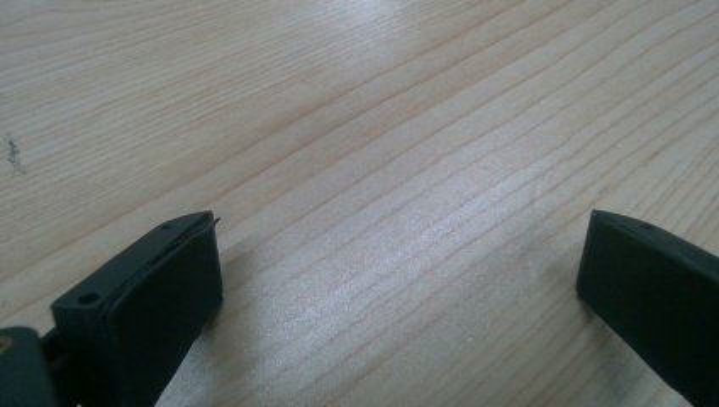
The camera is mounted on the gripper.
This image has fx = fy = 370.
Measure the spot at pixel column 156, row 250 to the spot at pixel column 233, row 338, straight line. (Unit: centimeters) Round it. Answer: About 4 cm
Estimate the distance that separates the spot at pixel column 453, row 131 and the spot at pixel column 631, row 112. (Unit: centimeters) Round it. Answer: About 6 cm
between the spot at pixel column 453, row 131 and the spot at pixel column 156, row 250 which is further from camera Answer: The spot at pixel column 453, row 131
